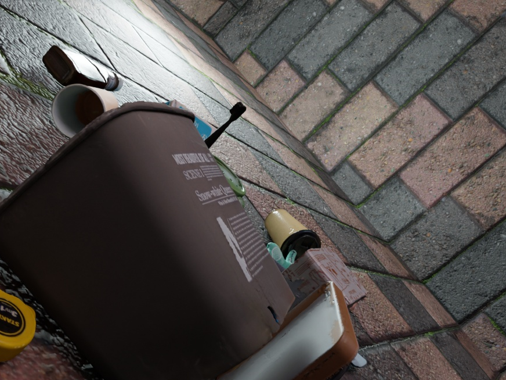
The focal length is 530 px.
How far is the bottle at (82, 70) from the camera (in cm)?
97.0
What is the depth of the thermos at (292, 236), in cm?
113.3
